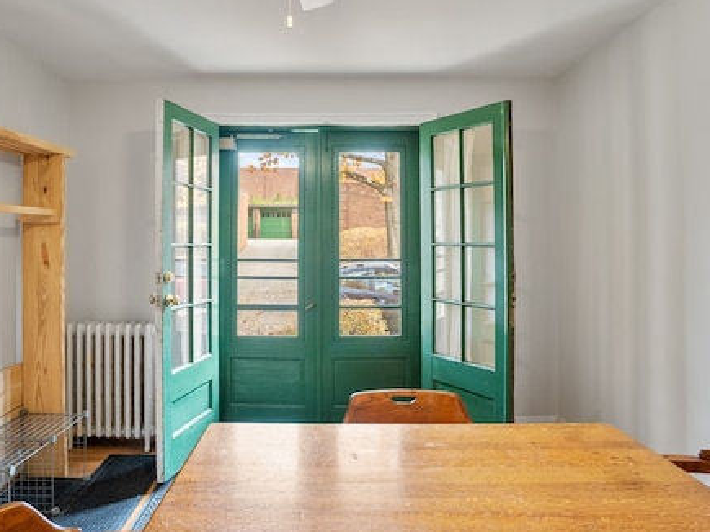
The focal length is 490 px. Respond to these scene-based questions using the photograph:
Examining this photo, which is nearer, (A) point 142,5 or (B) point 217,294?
(A) point 142,5

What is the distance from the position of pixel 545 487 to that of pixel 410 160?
2.67 m

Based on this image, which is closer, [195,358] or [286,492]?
[286,492]

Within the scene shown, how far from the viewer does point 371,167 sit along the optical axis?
3.45 metres

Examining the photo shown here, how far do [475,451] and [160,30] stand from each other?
98.1 inches

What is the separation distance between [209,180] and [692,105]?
2.57 meters

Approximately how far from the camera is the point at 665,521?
3.16ft

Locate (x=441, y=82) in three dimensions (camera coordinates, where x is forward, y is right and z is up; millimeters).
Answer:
(3352, 570, 1238)

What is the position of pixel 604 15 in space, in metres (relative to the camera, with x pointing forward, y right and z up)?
(2.56, 1.24, 1.26)

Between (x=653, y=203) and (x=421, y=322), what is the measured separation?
148cm

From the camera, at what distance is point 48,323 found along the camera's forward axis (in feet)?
8.52

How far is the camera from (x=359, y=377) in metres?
3.45

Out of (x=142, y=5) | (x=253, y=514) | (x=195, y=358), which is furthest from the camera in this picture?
(x=195, y=358)

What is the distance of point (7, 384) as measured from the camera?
251 cm

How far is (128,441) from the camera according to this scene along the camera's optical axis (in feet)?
10.4

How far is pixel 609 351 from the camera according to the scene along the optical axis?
2.92m

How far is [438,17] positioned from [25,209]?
224 centimetres

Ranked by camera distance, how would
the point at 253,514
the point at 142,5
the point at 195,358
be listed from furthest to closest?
the point at 195,358 → the point at 142,5 → the point at 253,514

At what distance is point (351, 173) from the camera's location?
343 cm

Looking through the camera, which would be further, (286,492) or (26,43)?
(26,43)

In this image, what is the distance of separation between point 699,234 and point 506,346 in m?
1.00

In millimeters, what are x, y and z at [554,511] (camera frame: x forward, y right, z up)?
(983, 382, -477)

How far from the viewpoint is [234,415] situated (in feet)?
11.3
